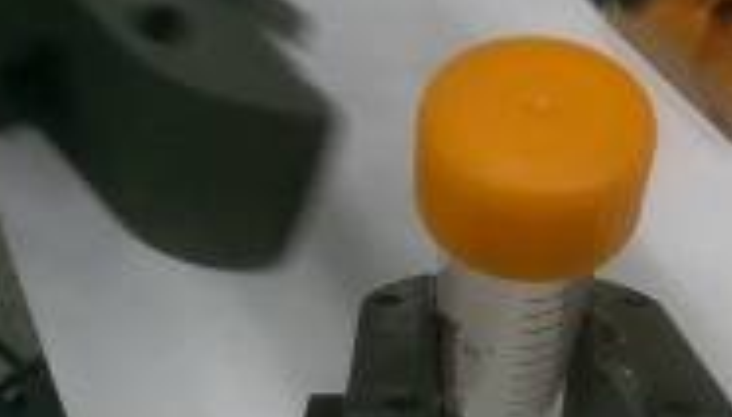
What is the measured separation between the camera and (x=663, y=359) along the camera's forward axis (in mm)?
81

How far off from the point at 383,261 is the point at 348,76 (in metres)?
0.076

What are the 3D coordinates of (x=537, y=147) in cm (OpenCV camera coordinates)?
(1.2, -0.4, 6.1)

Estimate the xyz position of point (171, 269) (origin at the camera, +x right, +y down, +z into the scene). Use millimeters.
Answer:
(-54, 18, 243)

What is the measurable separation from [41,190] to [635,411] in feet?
0.750

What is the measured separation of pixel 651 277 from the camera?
0.230m

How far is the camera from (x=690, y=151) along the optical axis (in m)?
0.257

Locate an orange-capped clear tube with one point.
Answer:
(537, 163)

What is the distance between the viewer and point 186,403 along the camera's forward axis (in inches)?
8.49

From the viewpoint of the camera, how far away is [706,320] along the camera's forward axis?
8.62 inches

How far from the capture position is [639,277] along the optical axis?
231mm

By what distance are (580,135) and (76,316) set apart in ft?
0.660

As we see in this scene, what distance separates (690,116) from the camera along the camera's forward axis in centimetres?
26.6

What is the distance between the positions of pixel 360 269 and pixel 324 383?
0.037m

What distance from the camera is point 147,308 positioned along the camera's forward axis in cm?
23.5
